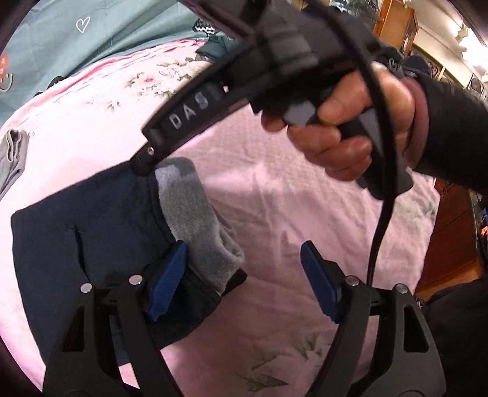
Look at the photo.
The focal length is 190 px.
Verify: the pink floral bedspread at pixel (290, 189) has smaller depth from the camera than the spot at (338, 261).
No.
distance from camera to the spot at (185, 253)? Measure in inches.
I'd say 4.1 in.
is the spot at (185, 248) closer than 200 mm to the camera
Yes.
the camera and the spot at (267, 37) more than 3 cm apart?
Yes.
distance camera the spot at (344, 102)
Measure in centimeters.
The depth is 7.9 cm.
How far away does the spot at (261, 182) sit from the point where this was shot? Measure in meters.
I'd estimate 0.203 m.
